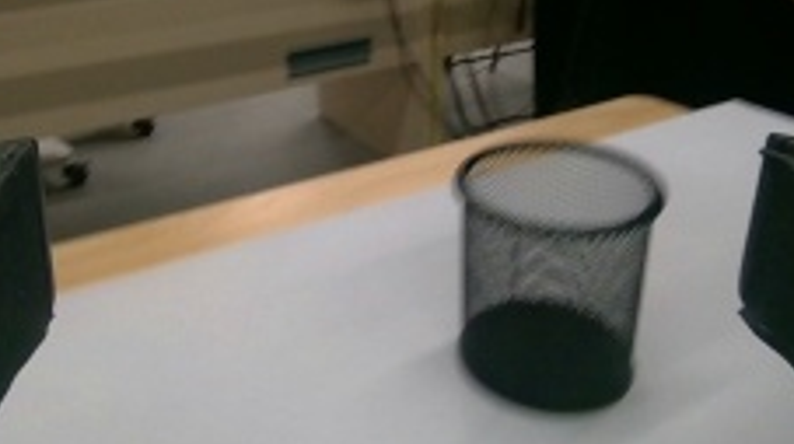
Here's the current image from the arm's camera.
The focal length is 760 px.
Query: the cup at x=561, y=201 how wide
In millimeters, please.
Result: 73 millimeters
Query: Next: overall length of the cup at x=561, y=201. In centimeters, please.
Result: 12.2 centimeters
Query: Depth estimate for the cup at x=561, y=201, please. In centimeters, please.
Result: 36.8 centimeters
